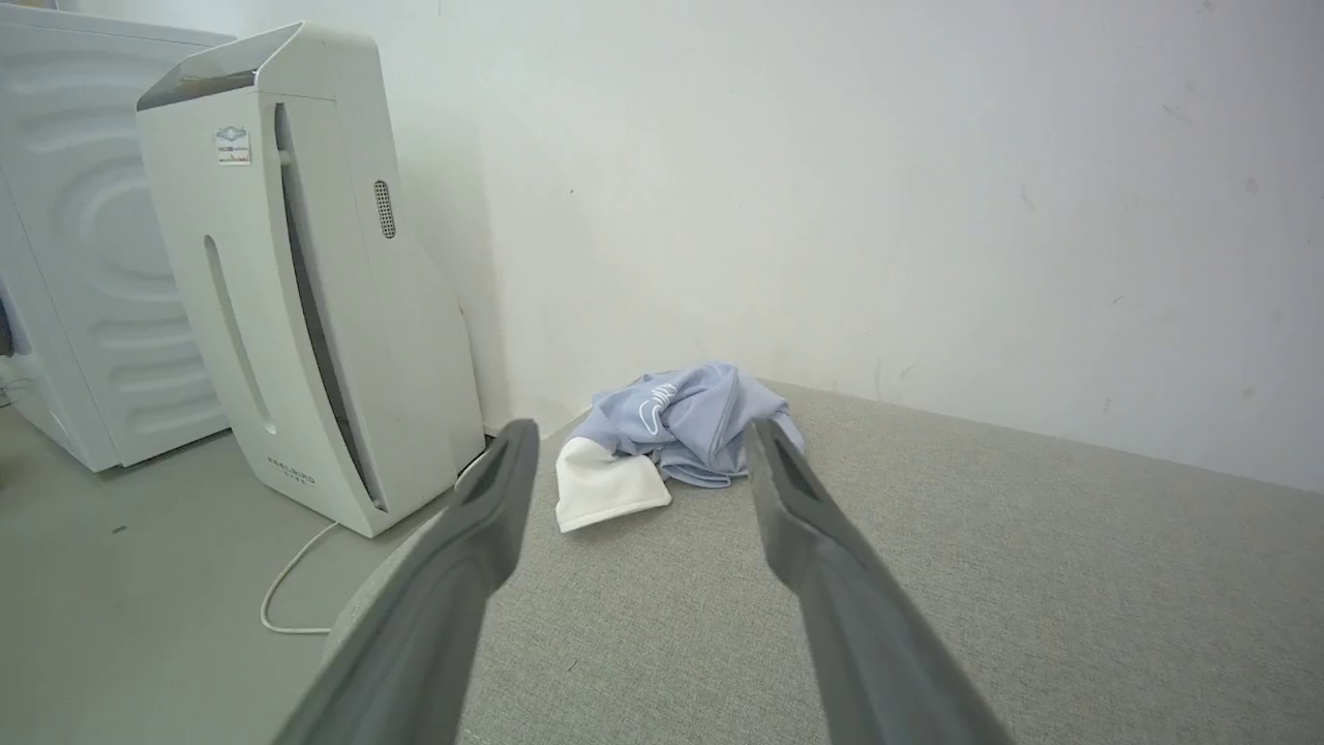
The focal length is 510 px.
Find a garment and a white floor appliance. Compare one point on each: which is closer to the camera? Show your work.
Garment: pixel (668, 422), depth ≈ 39.6 cm
White floor appliance: pixel (319, 298), depth ≈ 74.1 cm
Compare the depths: 39.6 < 74.1
Closer to the camera: garment
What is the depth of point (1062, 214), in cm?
56.4
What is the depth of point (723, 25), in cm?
67.0
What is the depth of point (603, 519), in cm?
35.0
